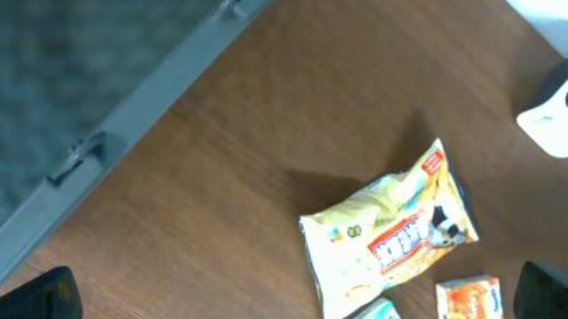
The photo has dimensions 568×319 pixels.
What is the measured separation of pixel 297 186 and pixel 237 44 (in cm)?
17.3

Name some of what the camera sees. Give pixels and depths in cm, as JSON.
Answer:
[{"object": "basket", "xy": [25, 48], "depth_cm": 41.4}]

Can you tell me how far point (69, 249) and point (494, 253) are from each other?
491 millimetres

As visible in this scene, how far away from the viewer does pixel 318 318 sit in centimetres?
49.6

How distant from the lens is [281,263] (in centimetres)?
49.0

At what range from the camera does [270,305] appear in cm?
48.4

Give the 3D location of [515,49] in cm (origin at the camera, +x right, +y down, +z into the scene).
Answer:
(32.1, -15.2, 59.5)

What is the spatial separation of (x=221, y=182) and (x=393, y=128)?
0.714 ft

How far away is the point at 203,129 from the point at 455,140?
31.5 cm

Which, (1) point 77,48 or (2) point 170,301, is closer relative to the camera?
(1) point 77,48

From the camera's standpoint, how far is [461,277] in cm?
54.6

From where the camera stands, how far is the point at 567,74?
21.61 inches

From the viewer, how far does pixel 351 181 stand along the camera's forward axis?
0.518 m

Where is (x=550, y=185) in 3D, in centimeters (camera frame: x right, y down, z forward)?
(36.4, 3.6, 59.2)

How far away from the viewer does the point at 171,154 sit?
46.9 centimetres

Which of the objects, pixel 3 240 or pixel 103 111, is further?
pixel 103 111

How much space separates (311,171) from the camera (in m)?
0.507

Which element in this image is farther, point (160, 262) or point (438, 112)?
point (438, 112)
